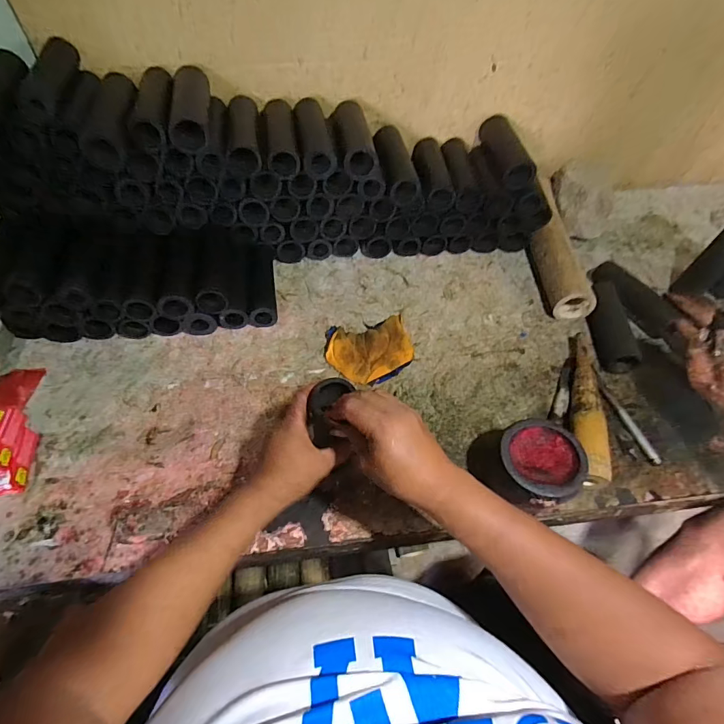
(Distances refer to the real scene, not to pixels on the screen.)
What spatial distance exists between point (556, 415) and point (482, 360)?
0.494 feet

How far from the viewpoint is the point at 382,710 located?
265 millimetres

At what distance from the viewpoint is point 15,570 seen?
486 millimetres

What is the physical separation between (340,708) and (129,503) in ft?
1.359

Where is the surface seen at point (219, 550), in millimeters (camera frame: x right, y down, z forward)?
(-138, 184, 384)

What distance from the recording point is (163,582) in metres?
0.340

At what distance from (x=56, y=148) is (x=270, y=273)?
1.202 ft

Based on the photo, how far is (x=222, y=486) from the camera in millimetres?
568

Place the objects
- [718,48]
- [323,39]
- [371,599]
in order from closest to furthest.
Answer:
[371,599]
[323,39]
[718,48]

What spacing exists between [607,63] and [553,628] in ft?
3.279

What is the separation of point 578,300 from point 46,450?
2.981ft

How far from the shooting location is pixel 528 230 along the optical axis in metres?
0.871

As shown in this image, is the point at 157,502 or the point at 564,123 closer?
the point at 157,502

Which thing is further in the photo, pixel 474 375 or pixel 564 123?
pixel 564 123

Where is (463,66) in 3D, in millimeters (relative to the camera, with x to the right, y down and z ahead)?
(186, -542, 799)

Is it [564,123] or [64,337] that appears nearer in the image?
[64,337]

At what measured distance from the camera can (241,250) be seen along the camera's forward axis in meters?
0.796

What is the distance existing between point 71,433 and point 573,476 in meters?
0.711

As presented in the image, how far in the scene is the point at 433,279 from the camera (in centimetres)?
85.4

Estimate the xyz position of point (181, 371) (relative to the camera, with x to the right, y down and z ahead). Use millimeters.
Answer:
(-306, 19, 688)

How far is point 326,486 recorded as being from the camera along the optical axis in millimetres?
577

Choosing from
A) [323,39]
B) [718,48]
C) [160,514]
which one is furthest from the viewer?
[718,48]

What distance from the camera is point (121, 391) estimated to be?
658 mm
